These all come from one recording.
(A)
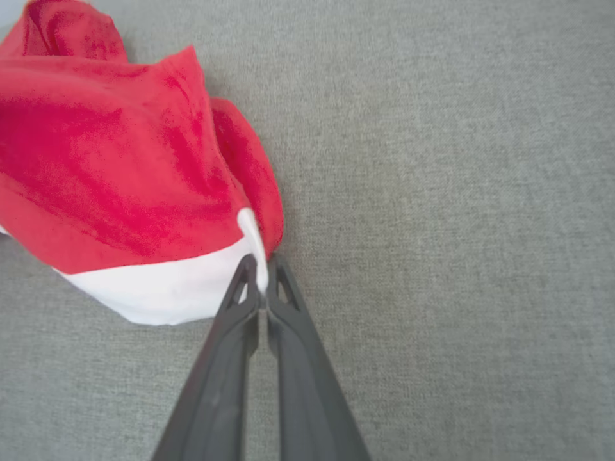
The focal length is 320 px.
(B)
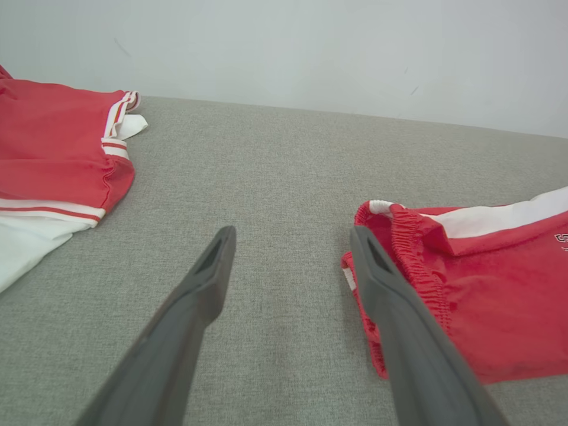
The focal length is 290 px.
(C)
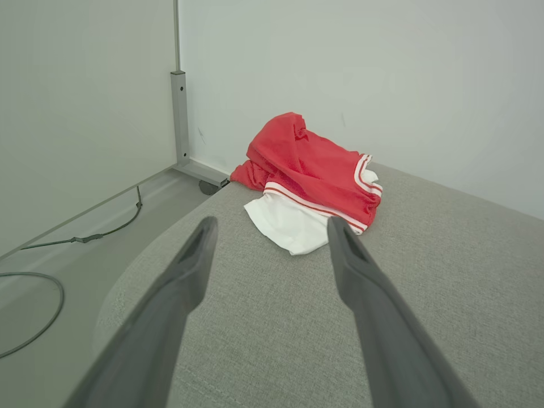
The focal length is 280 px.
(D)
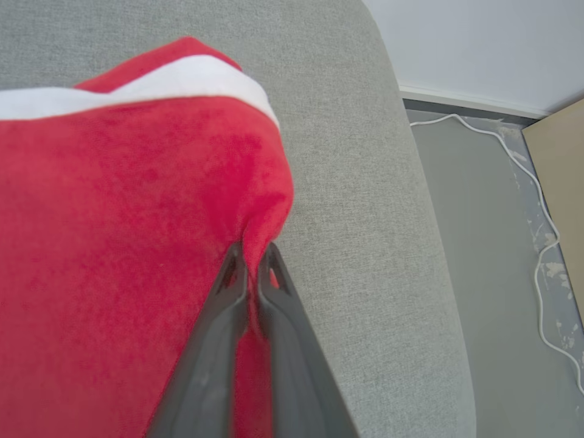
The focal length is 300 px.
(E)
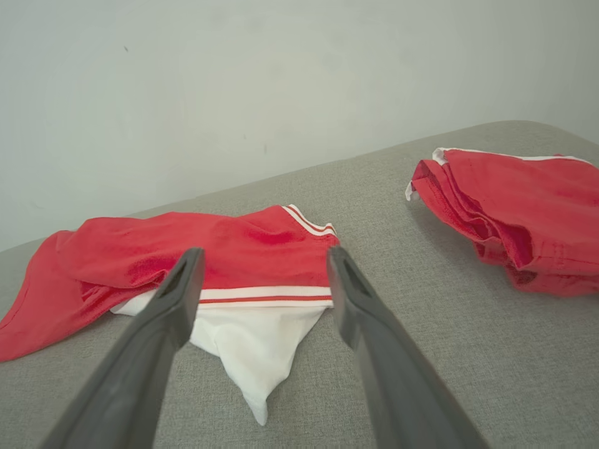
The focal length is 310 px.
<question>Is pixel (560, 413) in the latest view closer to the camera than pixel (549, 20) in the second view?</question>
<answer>yes</answer>
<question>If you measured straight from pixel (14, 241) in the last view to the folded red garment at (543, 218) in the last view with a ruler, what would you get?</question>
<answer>1.021 m</answer>
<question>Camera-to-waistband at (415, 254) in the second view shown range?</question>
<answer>0.188 m</answer>
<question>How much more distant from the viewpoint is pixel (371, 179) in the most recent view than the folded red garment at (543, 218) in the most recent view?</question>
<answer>0.178 m</answer>
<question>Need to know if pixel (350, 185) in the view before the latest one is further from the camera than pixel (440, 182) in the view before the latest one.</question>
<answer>no</answer>
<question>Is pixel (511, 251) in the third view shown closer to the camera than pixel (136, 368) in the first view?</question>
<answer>no</answer>
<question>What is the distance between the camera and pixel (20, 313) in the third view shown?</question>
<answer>0.568 m</answer>
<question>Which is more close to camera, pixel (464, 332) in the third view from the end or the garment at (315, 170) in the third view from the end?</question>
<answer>pixel (464, 332) in the third view from the end</answer>
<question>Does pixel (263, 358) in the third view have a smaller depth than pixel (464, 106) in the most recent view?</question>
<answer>yes</answer>
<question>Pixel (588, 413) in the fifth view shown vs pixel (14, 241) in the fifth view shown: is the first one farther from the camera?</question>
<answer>no</answer>
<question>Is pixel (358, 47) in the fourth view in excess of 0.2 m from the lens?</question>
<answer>yes</answer>
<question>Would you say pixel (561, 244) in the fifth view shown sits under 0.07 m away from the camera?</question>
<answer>no</answer>
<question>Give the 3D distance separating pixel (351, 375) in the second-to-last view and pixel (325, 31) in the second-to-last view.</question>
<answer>0.283 m</answer>
